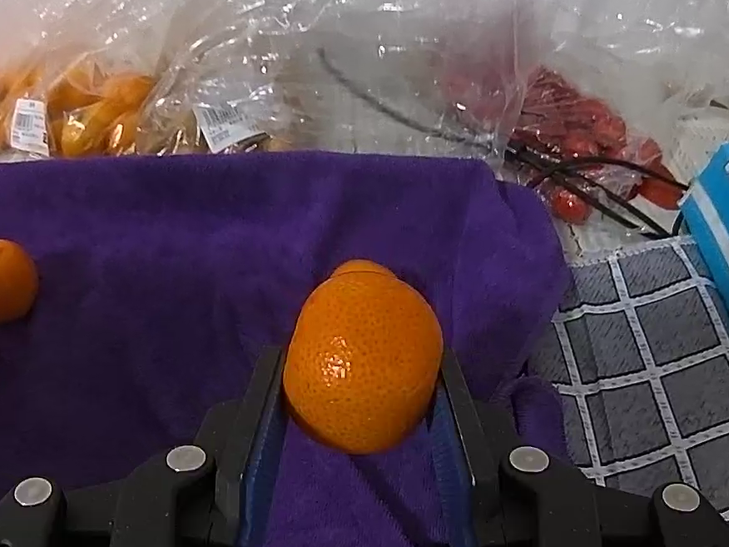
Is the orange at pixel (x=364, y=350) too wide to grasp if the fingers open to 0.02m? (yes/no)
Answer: Yes.
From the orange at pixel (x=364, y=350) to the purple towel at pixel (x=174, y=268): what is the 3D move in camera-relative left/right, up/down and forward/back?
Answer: Left by 0.094m, up by 0.004m, forward by 0.151m.
